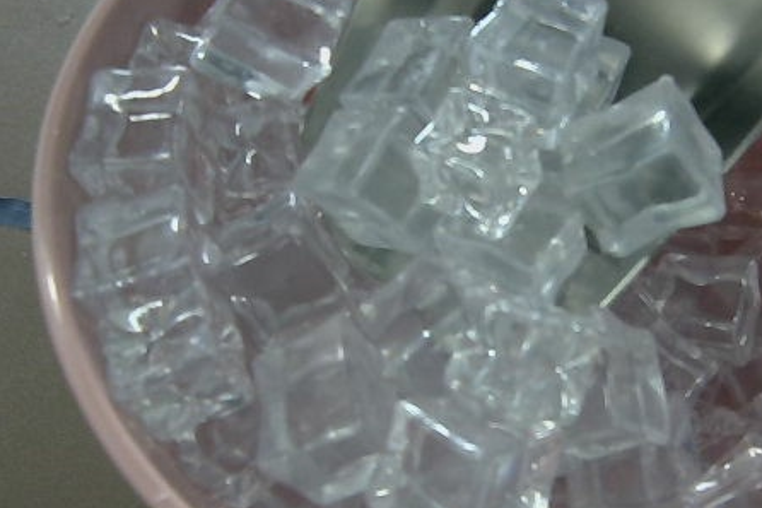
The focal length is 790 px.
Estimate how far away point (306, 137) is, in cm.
17.0
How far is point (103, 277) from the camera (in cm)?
14.6
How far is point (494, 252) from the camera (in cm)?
14.6
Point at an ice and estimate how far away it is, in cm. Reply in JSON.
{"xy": [643, 163], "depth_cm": 15.2}
